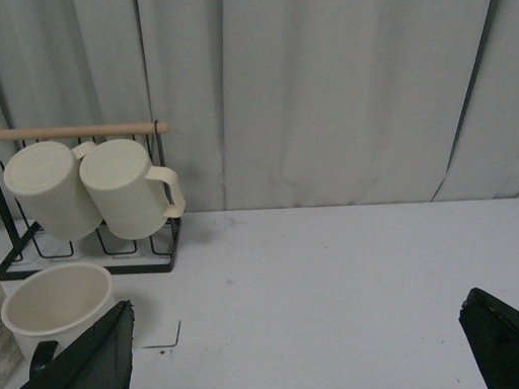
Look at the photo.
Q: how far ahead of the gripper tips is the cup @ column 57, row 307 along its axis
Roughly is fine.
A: 9 inches
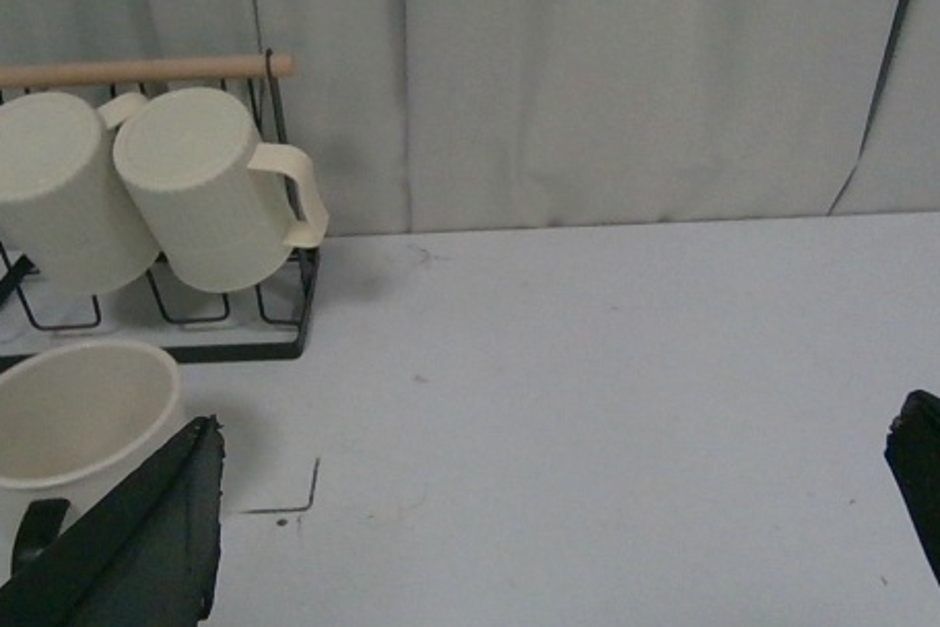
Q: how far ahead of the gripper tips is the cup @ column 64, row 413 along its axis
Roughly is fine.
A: 9 inches
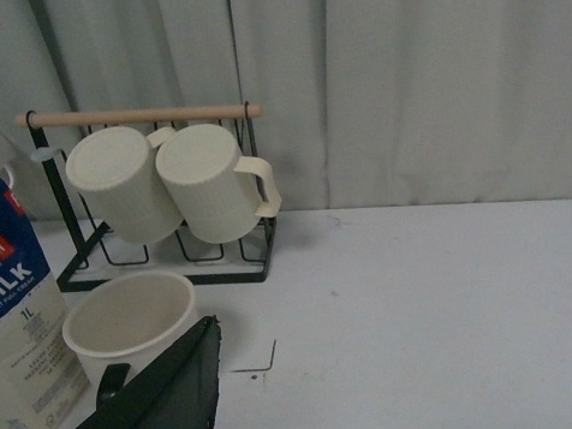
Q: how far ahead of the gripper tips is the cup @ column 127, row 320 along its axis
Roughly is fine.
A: 9 inches
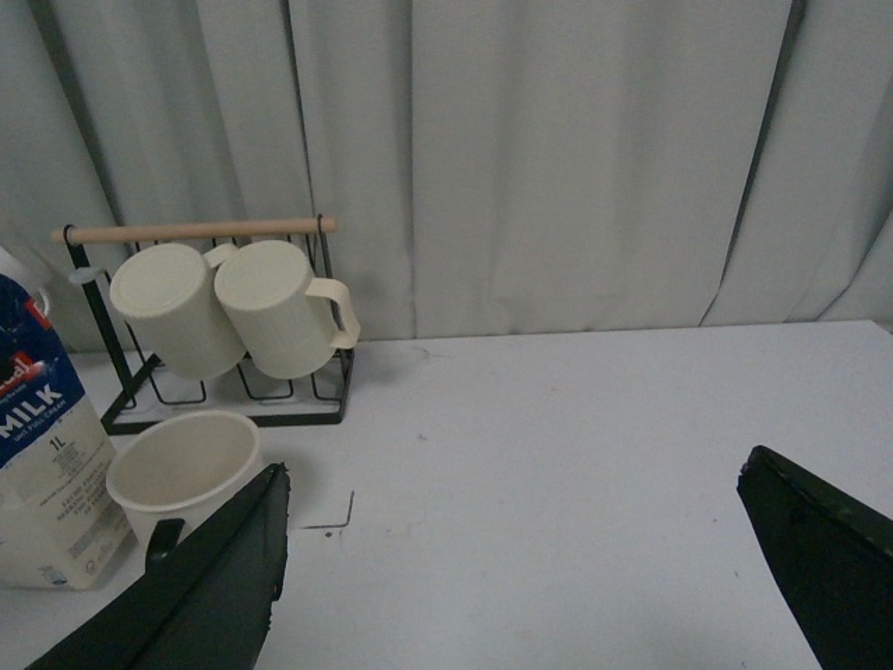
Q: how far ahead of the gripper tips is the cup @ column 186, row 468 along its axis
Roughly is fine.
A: 9 inches
